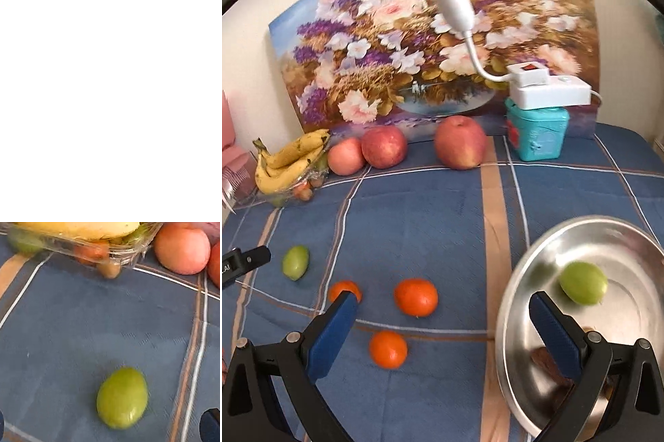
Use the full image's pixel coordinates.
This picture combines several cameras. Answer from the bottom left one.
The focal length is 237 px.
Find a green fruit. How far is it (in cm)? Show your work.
Location: (121, 398)
Edge pixels: (102, 421), (143, 375)
Size in the image = sqrt((143 - 102)^2 + (421 - 375)^2) = 62 px
Real size ≈ 4.9 cm
Depth = focal length * real size / size in the image = 237 * 4.9 / 62 = 18.7 cm
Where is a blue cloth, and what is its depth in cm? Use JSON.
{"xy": [57, 318], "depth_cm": 23.6}
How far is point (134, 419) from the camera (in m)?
0.174
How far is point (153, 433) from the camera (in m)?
0.186
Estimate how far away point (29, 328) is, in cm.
22.7
